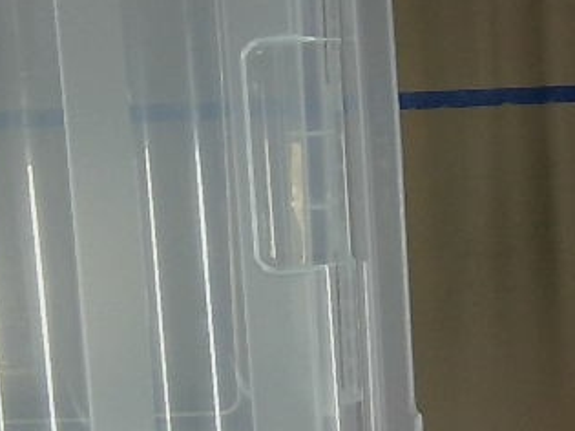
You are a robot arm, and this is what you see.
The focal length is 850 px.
Query: Pixel (407, 428) or pixel (433, 267), which one's closer?
Result: Pixel (407, 428).
Query: Camera distance of pixel (513, 397)?
Result: 50.8 cm.
Query: If I drew a straight line from pixel (563, 320) to pixel (407, 428), how long would it be?
Result: 22.9 cm.
Query: What's farther from the viewpoint: pixel (563, 320) or pixel (376, 205)?
Result: Pixel (563, 320).
Query: How far from the camera would you say pixel (393, 367) is?
Result: 30.4 cm.
Query: What's the 3D distance pixel (393, 367) to pixel (433, 267)?
Result: 19.8 cm.
